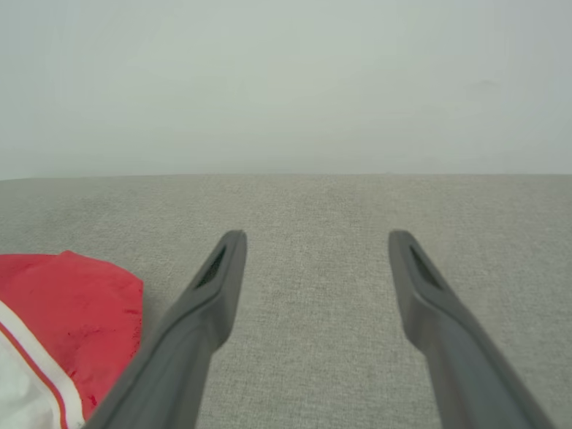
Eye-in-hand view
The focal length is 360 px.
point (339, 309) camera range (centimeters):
27
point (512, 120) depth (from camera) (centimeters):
55
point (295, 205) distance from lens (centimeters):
40
